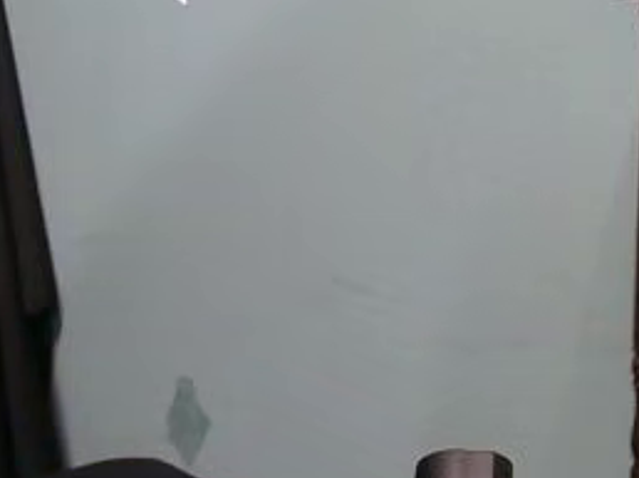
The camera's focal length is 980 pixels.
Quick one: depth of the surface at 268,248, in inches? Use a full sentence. The depth of the surface at 268,248 is 26.2 inches.
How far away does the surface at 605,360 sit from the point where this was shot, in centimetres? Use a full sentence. Seen from the camera, the surface at 605,360 lies at a depth of 46.0 centimetres.
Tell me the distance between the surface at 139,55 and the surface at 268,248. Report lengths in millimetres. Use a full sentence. distance from the surface at 139,55 to the surface at 268,248 is roughly 198 millimetres
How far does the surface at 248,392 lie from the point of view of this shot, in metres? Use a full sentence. The camera is separated from the surface at 248,392 by 0.707 metres.
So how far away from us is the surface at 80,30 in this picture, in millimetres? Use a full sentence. Seen from the camera, the surface at 80,30 lies at a depth of 822 millimetres.
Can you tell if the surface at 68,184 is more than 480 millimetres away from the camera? yes
